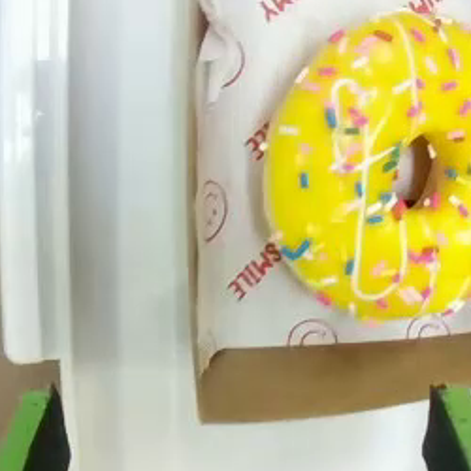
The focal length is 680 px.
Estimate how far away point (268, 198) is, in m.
0.19
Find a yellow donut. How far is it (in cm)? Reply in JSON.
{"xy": [400, 78], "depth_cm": 17.4}
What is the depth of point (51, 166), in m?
0.18
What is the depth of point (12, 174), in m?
0.17
